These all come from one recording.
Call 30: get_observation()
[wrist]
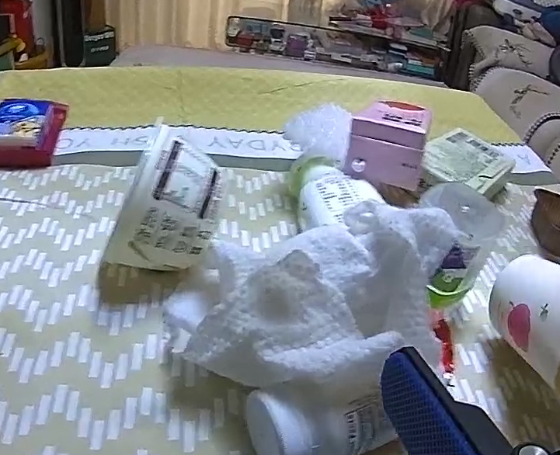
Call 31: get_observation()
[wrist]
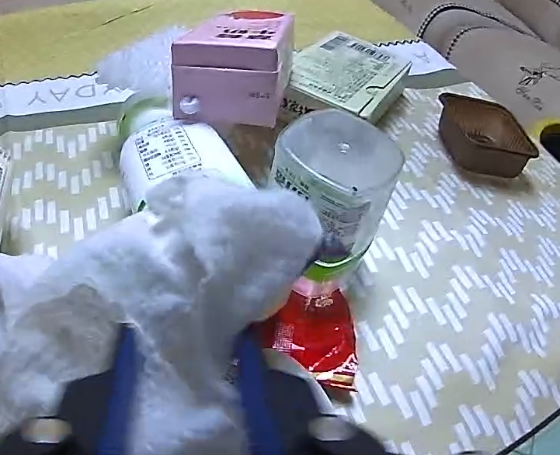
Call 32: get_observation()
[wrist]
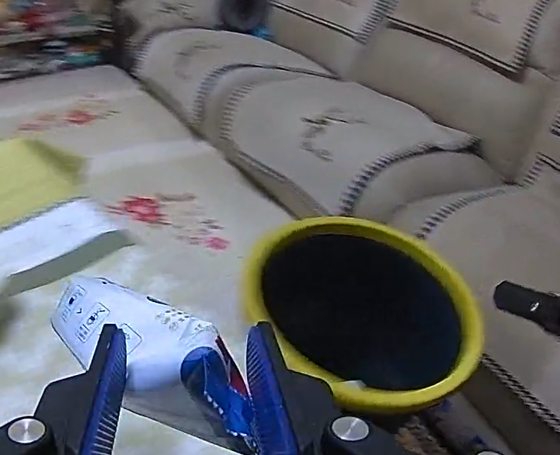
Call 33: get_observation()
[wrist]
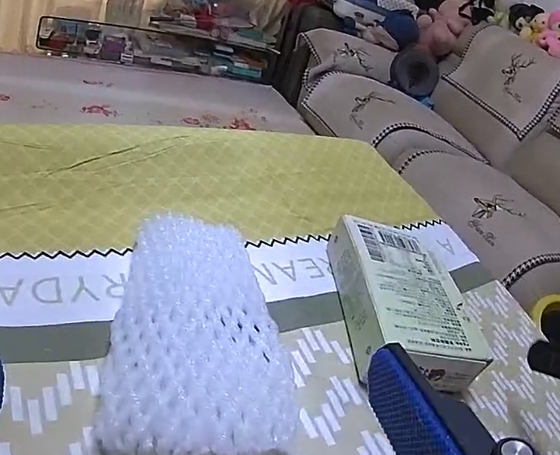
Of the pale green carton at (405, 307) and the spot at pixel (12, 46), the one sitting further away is the spot at pixel (12, 46).
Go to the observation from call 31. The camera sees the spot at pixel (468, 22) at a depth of 149.4 cm.
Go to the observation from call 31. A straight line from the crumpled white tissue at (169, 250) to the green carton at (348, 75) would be 26.0 cm long.
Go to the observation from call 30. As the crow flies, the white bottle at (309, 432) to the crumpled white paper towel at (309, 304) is 5.4 cm.
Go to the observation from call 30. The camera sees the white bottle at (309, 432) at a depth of 18.5 cm.
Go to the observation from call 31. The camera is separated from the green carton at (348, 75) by 33.9 cm.
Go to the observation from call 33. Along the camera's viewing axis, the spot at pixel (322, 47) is 220.1 cm out.
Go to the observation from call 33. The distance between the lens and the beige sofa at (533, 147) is 176.3 cm.
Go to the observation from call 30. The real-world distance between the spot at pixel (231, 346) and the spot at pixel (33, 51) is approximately 254.1 cm.
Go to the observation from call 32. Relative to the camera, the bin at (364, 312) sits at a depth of 57.2 cm.
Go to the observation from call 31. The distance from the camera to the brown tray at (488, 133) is 33.6 cm.
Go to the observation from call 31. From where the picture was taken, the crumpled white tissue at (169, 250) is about 12.1 cm away.
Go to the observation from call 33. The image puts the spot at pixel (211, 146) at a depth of 37.7 cm.
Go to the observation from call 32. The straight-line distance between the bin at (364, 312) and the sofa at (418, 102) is 124.1 cm.
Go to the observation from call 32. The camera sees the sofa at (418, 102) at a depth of 161.7 cm.
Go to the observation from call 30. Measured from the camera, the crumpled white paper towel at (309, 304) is 20.2 cm away.
